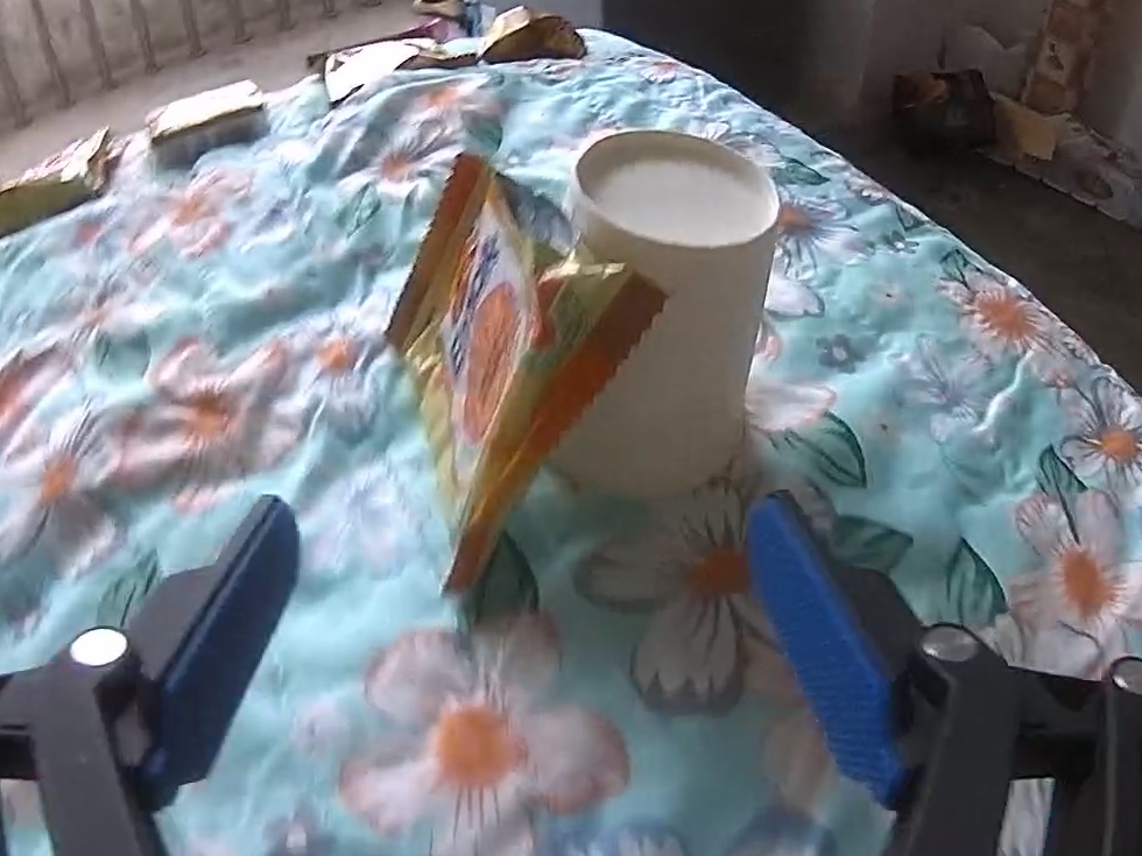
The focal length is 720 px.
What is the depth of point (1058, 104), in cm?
129.1
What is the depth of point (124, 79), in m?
1.87
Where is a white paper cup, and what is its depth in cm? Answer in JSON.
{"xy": [682, 209], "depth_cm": 16.9}
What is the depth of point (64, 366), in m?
0.25
